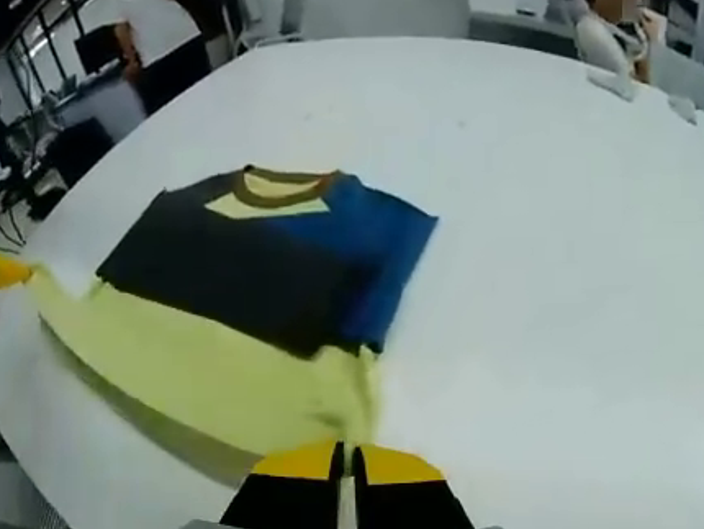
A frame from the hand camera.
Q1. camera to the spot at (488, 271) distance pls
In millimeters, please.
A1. 275 millimeters

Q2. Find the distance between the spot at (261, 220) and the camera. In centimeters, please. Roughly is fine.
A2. 34 centimeters

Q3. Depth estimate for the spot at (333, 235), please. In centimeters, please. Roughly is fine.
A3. 31 centimeters

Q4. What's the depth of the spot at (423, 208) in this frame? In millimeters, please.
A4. 333 millimeters

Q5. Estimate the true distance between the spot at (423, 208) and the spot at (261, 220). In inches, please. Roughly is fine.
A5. 6 inches

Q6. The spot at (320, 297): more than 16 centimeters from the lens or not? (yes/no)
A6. yes

